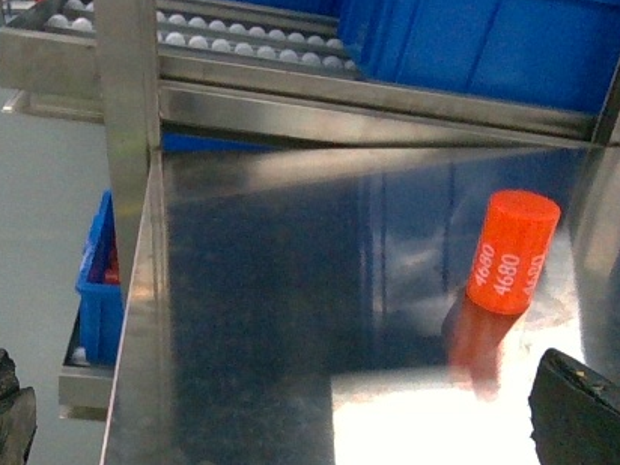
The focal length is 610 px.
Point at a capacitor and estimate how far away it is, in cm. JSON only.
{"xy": [512, 253], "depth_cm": 42.8}
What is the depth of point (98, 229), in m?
1.11
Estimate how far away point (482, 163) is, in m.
0.71
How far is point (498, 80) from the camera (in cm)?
80.9
